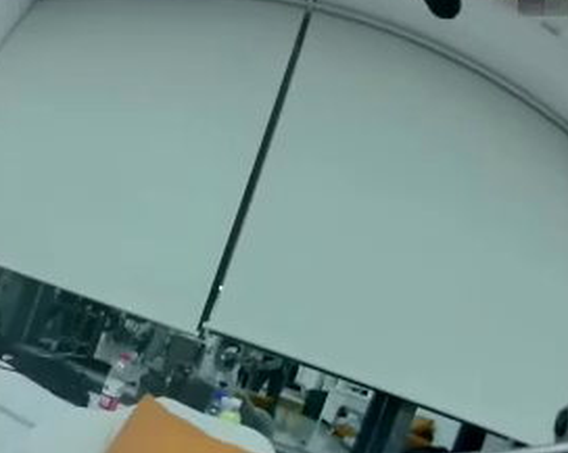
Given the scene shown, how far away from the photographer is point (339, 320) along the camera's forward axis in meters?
1.112

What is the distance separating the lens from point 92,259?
1.036 m

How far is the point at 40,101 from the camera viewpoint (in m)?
1.284

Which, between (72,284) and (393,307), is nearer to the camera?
(72,284)

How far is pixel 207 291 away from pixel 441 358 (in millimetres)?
916

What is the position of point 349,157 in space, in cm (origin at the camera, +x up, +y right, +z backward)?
(28.0, 26.6, -137.1)

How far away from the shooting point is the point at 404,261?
124.2cm

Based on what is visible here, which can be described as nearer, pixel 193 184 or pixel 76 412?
pixel 76 412

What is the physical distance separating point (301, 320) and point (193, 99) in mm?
1023

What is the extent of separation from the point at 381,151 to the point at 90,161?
119.0 centimetres

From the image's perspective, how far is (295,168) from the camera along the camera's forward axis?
4.301 ft

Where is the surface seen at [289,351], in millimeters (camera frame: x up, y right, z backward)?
(-421, 32, -1039)

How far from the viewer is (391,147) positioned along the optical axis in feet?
4.691

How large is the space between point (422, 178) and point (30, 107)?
1.796 metres

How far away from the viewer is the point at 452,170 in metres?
1.453

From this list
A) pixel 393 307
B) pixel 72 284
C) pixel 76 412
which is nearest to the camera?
pixel 76 412

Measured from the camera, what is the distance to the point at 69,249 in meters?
1.036

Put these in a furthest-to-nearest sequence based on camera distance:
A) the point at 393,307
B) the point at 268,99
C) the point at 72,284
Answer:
1. the point at 268,99
2. the point at 393,307
3. the point at 72,284

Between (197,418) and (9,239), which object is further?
(9,239)

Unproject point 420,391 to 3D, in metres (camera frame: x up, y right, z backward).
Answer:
(-0.563, 0.539, -1.071)

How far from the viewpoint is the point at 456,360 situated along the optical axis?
3.750 feet

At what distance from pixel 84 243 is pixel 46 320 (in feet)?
1.587

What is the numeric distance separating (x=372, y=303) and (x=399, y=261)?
202mm
